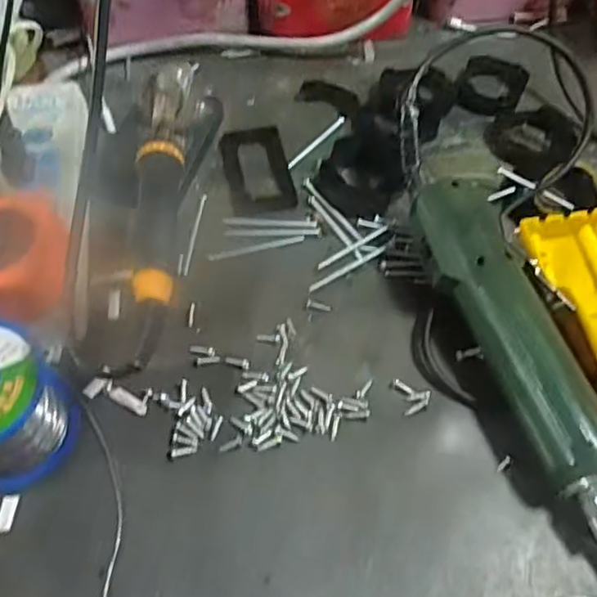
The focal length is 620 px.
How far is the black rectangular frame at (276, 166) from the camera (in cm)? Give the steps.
Edges: (247, 129), (268, 212)
Real size ~ 6.0 cm
Apparent size = sqrt((268 - 247)**2 + (212 - 129)**2) = 86 px
Depth = focal length * real size / apparent size = 620 * 6.0 / 86 = 43.3 cm
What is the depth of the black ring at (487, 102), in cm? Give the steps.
Edges: (455, 85), (526, 85)
Real size ~ 5.5 cm
Apparent size = 526 - 455 = 71 px
Depth = focal length * real size / apparent size = 620 * 5.5 / 71 = 48.0 cm
